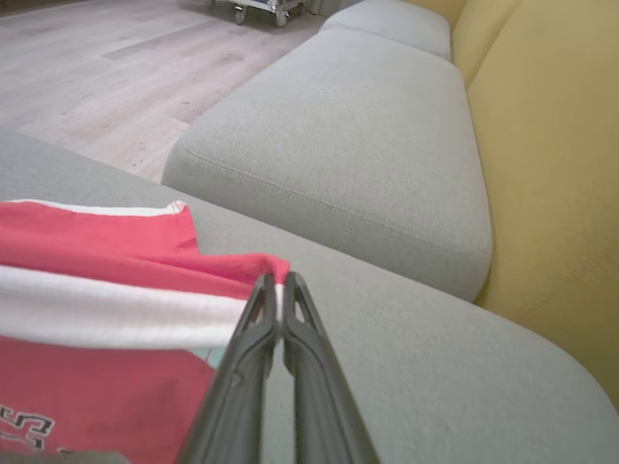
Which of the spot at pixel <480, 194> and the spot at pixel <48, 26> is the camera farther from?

the spot at pixel <48, 26>

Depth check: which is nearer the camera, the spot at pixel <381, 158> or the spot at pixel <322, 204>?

the spot at pixel <322, 204>

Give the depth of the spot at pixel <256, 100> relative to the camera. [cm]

62.2 centimeters

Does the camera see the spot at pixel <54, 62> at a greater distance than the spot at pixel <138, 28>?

no

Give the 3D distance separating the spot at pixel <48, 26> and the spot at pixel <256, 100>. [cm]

182.8 centimeters

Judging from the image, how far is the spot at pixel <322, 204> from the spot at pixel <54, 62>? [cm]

157.4 centimeters

